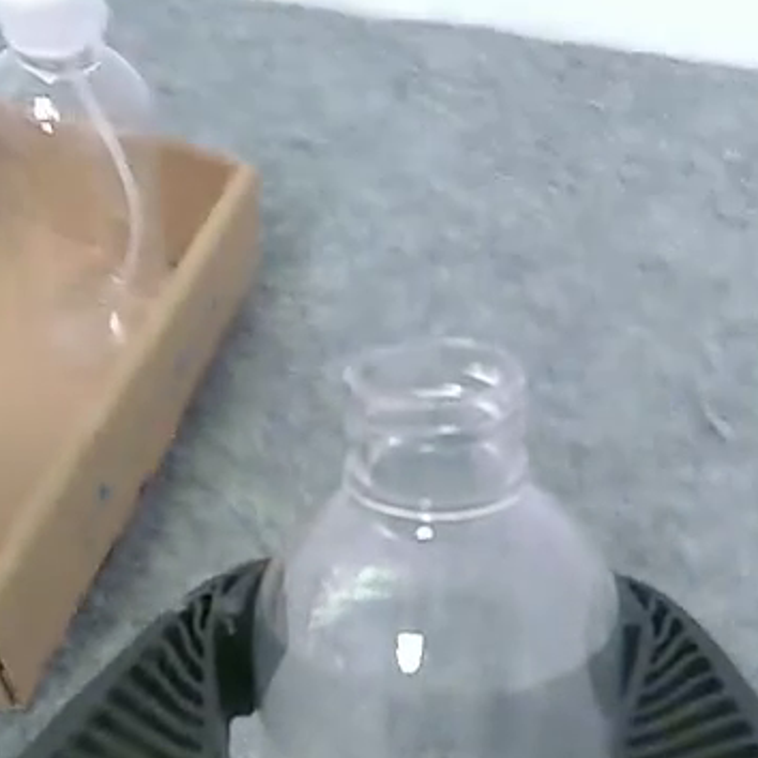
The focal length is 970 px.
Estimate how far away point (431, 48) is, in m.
0.449
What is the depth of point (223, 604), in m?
0.119
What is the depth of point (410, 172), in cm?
40.1
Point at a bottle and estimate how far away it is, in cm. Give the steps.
Position in the image: (437, 652)
Edge pixels: (255, 626), (617, 626)
Apparent span = 617 - 255 = 362 px
Physical span ≈ 4.3 cm
Distance = focal length * physical span / apparent span = 970 * 4.3 / 362 = 11.5 cm
